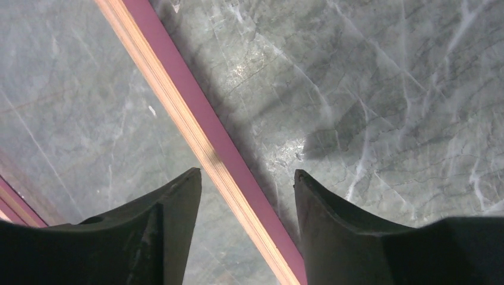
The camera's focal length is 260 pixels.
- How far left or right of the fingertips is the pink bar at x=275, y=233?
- right by 0.7 inches
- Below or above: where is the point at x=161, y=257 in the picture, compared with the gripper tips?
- below
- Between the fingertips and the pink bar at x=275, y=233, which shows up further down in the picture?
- the pink bar at x=275, y=233
